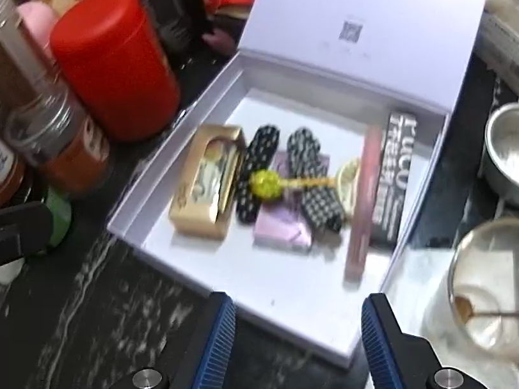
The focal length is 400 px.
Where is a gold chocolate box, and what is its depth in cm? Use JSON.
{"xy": [207, 188], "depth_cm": 33.1}
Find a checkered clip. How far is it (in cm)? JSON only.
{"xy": [316, 178], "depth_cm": 31.9}
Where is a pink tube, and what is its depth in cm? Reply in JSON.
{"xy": [364, 204], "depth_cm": 31.8}
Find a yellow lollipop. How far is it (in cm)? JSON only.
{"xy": [265, 185], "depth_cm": 32.4}
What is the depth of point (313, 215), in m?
0.309
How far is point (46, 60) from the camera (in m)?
0.292
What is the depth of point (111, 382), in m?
0.296
